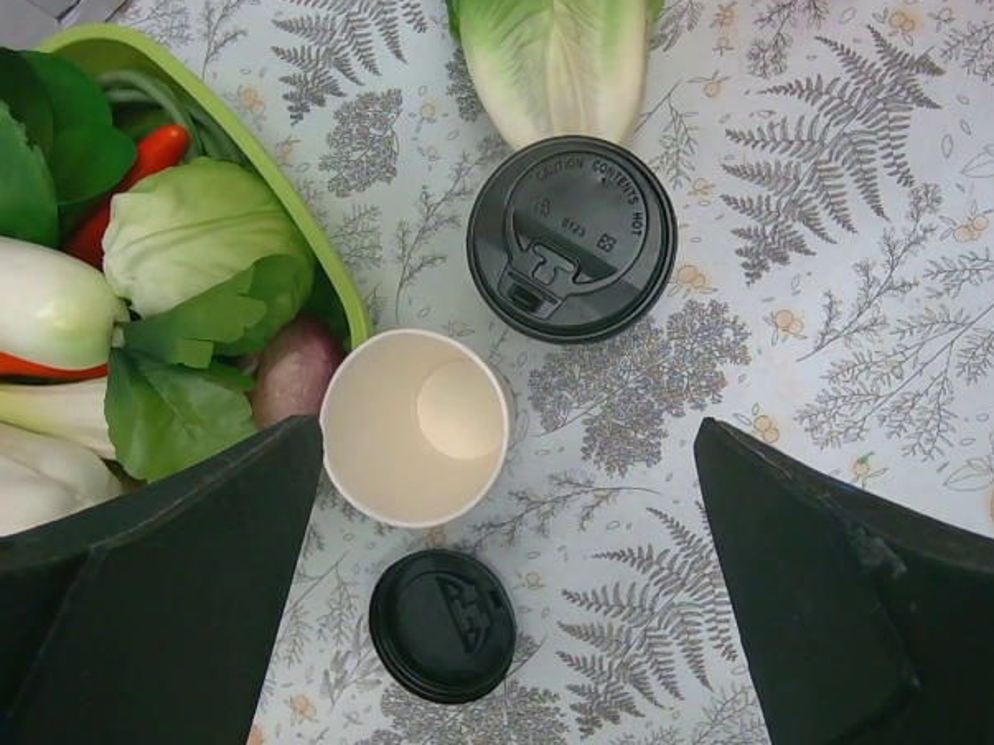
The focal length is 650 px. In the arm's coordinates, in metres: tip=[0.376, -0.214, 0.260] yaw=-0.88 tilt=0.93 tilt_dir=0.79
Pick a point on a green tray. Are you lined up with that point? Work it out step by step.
Green tray: at (101, 45)
Spot straight below the gripper: (566, 404)
Gap right in the image ~ -0.251 m
Gap up in the image ~ 0.196 m
Image right, in the arm's axes = (cos(yaw), sin(yaw)) = (cos(-0.88), sin(-0.88)) = (0.637, -0.771)
Image up, in the arm's axes = (-sin(yaw), cos(yaw)) = (0.771, 0.637)
Move = gap right * image right + gap up * image up = -0.251 * (0.637, -0.771) + 0.196 * (0.771, 0.637) = (-0.009, 0.318) m
New position = tip + move = (0.376, -0.214) + (-0.009, 0.318) = (0.367, 0.104) m
Distance to move = sqrt((-0.009)**2 + 0.318**2) = 0.318 m
Lined up (within 0.02 m)? 0.318 >= 0.02, so no
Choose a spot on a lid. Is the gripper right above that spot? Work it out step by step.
Lid: at (440, 612)
Spot straight below the gripper: (566, 404)
Gap right in the image ~ -0.075 m
Gap up in the image ~ -0.127 m
Image right, in the arm's axes = (cos(yaw), sin(yaw)) = (cos(-0.88), sin(-0.88)) = (0.637, -0.771)
Image up, in the arm's axes = (-sin(yaw), cos(yaw)) = (0.771, 0.637)
Move = gap right * image right + gap up * image up = -0.075 * (0.637, -0.771) + (-0.127) * (0.771, 0.637) = (-0.146, -0.023) m
New position = tip + move = (0.376, -0.214) + (-0.146, -0.023) = (0.230, -0.237) m
Distance to move = sqrt((-0.146)**2 + (-0.023)**2) = 0.148 m
Lined up (within 0.02 m)? 0.148 >= 0.02, so no
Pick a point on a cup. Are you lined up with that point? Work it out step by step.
Cup: at (419, 414)
Spot straight below the gripper: (566, 404)
Gap right in the image ~ -0.089 m
Gap up in the image ~ -0.008 m
Image right, in the arm's axes = (cos(yaw), sin(yaw)) = (cos(-0.88), sin(-0.88)) = (0.637, -0.771)
Image up, in the arm's axes = (-sin(yaw), cos(yaw)) = (0.771, 0.637)
Move = gap right * image right + gap up * image up = -0.089 * (0.637, -0.771) + (-0.008) * (0.771, 0.637) = (-0.063, 0.064) m
New position = tip + move = (0.376, -0.214) + (-0.063, 0.064) = (0.313, -0.150) m
Distance to move = sqrt((-0.063)**2 + 0.064**2) = 0.090 m
Lined up (within 0.02 m)? 0.090 >= 0.02, so no
